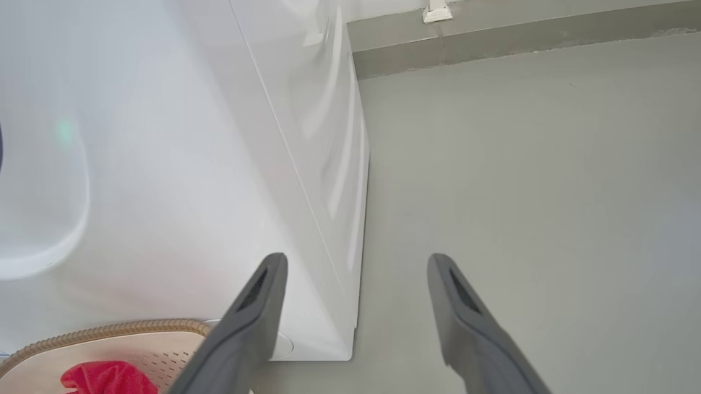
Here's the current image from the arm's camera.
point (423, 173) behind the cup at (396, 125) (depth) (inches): Not in view.
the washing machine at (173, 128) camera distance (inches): 7.8
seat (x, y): Seat not visible.
